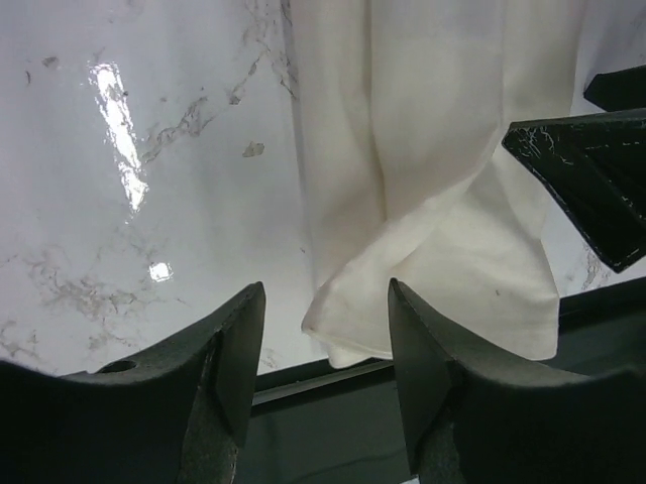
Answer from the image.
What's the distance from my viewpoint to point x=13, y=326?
19.2cm

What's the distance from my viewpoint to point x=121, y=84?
16.5cm

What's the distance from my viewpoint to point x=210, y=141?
18.4cm

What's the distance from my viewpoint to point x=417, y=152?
20.7cm

